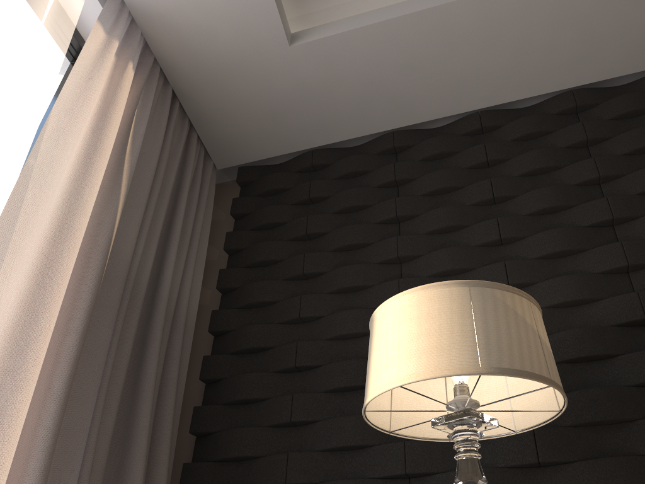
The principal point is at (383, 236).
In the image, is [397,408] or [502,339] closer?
[502,339]

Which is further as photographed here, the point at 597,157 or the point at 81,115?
the point at 597,157

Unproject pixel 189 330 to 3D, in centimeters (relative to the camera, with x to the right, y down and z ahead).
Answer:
(-79, 38, 225)

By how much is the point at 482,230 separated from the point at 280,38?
42.7 inches

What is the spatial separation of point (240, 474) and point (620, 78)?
2.23 meters

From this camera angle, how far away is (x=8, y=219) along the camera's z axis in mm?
1412

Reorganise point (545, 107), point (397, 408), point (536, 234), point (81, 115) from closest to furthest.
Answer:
point (397, 408) → point (81, 115) → point (536, 234) → point (545, 107)

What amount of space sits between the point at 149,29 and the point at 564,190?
5.59ft

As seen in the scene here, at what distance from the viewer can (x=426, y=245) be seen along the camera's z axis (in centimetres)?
217

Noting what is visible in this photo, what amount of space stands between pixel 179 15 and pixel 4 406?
4.80ft

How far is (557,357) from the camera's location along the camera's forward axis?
1.77 m

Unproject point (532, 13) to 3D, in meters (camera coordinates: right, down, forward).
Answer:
(0.57, -0.84, 2.10)

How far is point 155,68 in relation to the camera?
7.37 feet

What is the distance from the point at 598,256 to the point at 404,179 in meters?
0.87

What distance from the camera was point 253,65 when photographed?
2.27m

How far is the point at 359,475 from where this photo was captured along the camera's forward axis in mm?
1762

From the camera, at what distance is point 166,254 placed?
2.14 m

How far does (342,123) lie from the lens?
2.53 metres

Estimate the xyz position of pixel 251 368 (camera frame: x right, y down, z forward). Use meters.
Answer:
(-0.50, 0.50, 2.11)

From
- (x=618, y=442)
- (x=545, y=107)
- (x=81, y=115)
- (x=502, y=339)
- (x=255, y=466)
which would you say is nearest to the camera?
(x=502, y=339)

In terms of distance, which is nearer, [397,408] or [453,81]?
[397,408]

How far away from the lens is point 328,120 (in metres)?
2.52

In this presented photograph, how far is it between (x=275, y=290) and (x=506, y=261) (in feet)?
3.04
